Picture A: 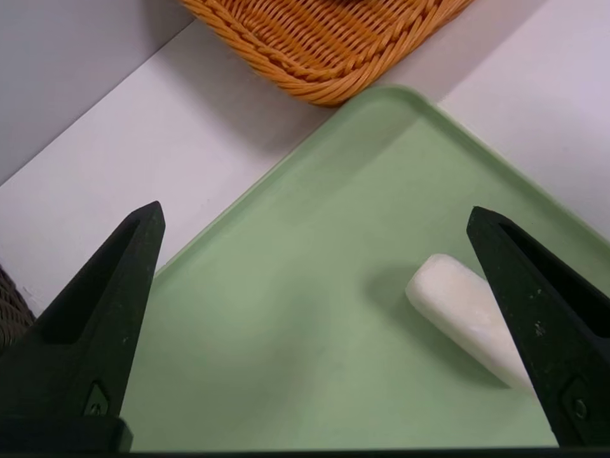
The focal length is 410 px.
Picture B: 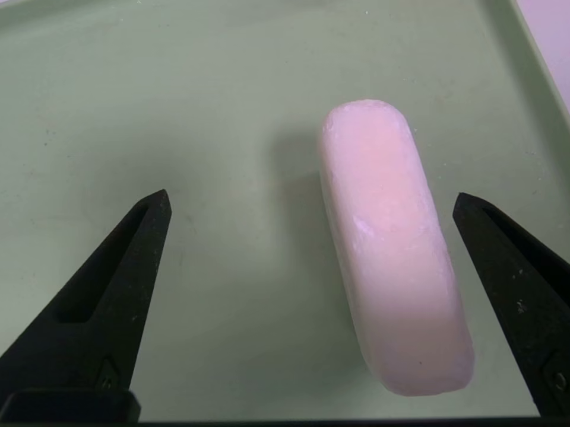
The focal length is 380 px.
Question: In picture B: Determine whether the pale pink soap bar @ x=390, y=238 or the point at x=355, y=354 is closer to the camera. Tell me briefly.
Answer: The pale pink soap bar @ x=390, y=238 sits closer.

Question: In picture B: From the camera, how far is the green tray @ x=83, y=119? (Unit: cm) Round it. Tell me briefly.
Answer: It's roughly 18 cm from the lens.

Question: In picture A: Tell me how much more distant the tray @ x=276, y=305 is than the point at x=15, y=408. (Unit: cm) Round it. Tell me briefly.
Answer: The tray @ x=276, y=305 is 21 cm farther back.

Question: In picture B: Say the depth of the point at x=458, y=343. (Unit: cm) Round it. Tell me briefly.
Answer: 10 cm, roughly.

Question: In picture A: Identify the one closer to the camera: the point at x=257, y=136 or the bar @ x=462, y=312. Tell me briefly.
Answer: That's the bar @ x=462, y=312.

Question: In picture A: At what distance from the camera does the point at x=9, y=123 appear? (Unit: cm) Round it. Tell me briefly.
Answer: The depth is 31 cm.

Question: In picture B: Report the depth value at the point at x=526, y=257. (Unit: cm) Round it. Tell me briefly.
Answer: That's 9 cm.

